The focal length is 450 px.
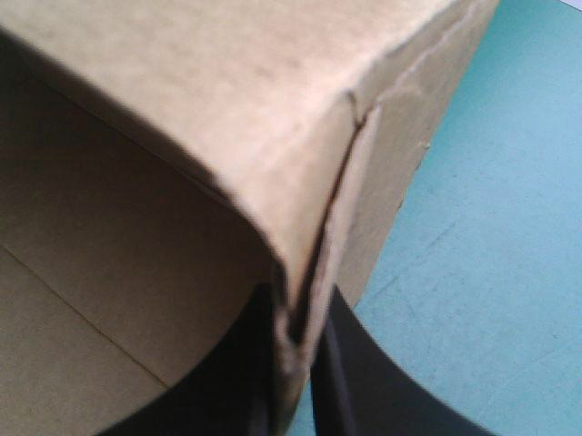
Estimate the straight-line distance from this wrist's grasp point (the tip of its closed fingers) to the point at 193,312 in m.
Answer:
0.130

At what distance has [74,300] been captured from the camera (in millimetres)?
238

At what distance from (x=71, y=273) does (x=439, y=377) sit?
0.201m

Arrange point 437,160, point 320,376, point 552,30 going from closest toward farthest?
point 320,376 → point 437,160 → point 552,30

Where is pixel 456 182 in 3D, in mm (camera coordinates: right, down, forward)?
(110, -10, 298)

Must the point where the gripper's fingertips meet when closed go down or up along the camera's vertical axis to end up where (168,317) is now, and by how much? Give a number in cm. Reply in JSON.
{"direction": "down", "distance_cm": 3.1}

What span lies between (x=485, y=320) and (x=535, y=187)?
105 millimetres

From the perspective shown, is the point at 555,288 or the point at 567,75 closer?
the point at 555,288

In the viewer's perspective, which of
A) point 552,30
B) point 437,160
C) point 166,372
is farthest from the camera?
point 552,30

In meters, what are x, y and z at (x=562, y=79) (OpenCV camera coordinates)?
(0.216, -0.093, 0.360)

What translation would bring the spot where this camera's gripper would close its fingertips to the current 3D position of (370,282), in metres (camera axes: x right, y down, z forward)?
(0.044, 0.016, 0.133)

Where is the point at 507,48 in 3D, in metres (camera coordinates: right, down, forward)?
(0.181, -0.123, 0.376)

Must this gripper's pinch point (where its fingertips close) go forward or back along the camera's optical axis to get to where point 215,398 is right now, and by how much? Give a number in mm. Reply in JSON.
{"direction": "back", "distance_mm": 54}

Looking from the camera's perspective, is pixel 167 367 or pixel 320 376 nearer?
pixel 320 376

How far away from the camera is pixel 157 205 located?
0.267m

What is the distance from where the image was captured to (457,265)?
0.265m

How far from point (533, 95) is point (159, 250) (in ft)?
0.971

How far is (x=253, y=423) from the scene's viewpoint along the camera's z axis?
62 mm

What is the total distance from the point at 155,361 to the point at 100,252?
6.9cm

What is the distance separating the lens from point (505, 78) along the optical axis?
35.5 cm

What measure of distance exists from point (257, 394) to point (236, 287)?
0.583 feet

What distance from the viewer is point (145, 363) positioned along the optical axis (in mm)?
225

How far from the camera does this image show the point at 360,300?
0.818 feet

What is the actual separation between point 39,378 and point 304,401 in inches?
5.05

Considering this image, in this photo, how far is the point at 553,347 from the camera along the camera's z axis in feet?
0.796

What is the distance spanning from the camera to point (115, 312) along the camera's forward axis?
0.235 meters

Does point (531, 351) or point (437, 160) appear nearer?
point (531, 351)
